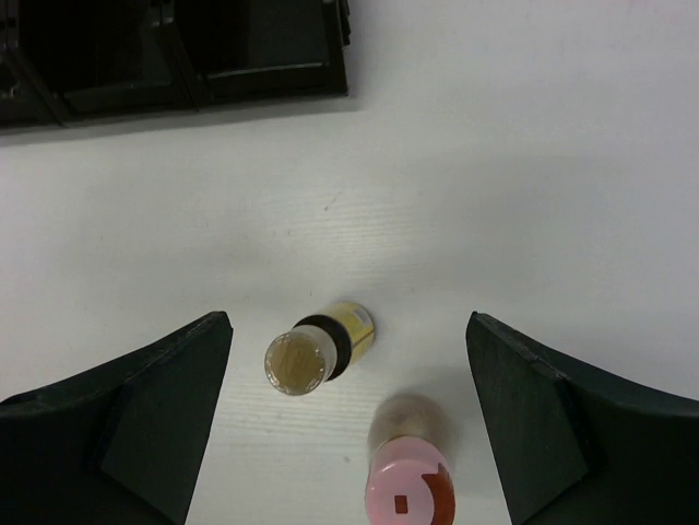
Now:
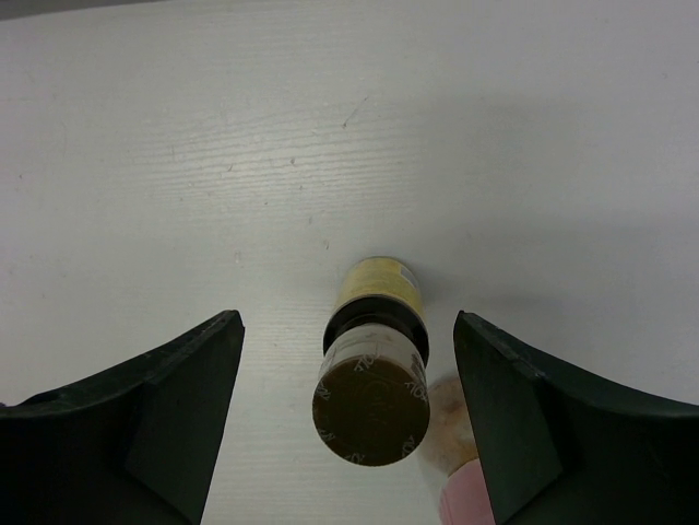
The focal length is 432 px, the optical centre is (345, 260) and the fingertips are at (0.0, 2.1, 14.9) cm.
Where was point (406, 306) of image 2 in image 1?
[343, 327]
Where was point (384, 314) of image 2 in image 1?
[326, 326]
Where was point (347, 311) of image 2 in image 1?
[305, 320]
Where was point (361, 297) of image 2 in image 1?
[314, 315]
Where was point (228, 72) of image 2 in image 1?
[248, 172]
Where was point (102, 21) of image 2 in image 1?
[167, 139]
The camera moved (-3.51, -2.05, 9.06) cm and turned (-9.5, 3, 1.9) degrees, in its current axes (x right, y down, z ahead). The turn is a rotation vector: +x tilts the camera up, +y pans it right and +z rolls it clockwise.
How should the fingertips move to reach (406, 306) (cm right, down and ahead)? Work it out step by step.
In image 1: (343, 327)
Lens distortion: small
Corrected for the turn = (343, 327) rotated by (9.5, -3, -1.9) degrees = (321, 255)
Shift in x = 321 − 406 = -85 px
Pixels from centre = 321 − 345 = -24 px
Depth = (focal length × move right − pixels from centre × move ahead) ÷ shift = (432 × (-3.51) − (-24) × 9.06) ÷ (-85) = (-1516.32 − (-217.44)) ÷ (-85) = -1298.88 ÷ (-85) = 15.3 cm
Right of the camera = (x − centre x) × depth ÷ focal length = (406 − 345) × 15.3 ÷ 432 = 2.2 cm
Down from the camera = (y − centre y) × depth ÷ focal length = (306 − 260) × 15.3 ÷ 432 = 1.6 cm
Offset = (right, down, depth) − fingertips = (2.2, 1.6, 15.3) − (0.0, 2.1, 14.9) = (2.2, -0.5, 0.4) cm
Between the fingers? maybe
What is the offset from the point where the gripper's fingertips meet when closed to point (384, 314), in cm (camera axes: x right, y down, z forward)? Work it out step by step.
In image 1: (326, 326)
Lens distortion: small
Corrected for the turn = (326, 326) rotated by (9.5, -3, -1.9) degrees = (305, 255)
Shift in x = 305 − 384 = -79 px
Pixels from centre = 305 − 345 = -40 px
Depth = (focal length × move right − pixels from centre × move ahead) ÷ shift = (432 × (-3.51) − (-40) × 9.06) ÷ (-79) = (-1516.32 − (-362.4)) ÷ (-79) = -1153.92 ÷ (-79) = 14.6 cm
Right of the camera = (x − centre x) × depth ÷ focal length = (384 − 345) × 14.6 ÷ 432 = 1.3 cm
Down from the camera = (y − centre y) × depth ÷ focal length = (314 − 260) × 14.6 ÷ 432 = 1.8 cm
Offset = (right, down, depth) − fingertips = (1.3, 1.8, 14.6) − (0.0, 2.1, 14.9) = (1.3, -0.3, -0.3) cm
Between the fingers? yes
